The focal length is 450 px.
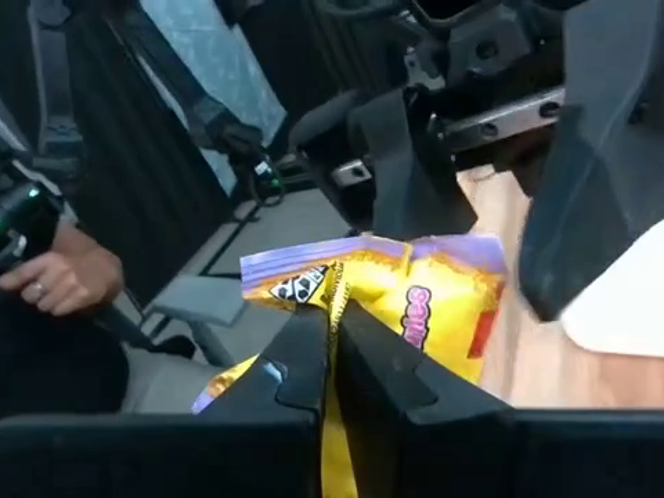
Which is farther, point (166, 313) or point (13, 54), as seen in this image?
point (13, 54)

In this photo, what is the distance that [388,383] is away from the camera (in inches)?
2.68

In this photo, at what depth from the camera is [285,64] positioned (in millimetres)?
3163

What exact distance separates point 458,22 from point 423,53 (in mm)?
15

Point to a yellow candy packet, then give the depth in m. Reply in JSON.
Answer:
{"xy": [408, 299], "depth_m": 0.104}

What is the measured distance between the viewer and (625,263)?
0.344m

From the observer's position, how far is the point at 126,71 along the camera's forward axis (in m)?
2.504

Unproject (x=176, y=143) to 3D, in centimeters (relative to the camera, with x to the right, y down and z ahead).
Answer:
(-97.3, -66.0, 274.4)

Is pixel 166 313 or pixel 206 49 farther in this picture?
pixel 206 49

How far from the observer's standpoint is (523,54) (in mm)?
148

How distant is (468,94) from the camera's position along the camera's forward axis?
0.161 metres

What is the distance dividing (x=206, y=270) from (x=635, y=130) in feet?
8.880

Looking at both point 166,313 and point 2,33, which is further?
point 2,33

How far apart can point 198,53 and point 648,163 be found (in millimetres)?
3079

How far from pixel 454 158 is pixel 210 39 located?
3116 mm

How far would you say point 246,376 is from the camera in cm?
6.6

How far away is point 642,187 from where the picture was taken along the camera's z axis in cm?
11.4

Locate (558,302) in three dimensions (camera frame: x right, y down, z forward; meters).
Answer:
(0.046, 0.011, 0.096)
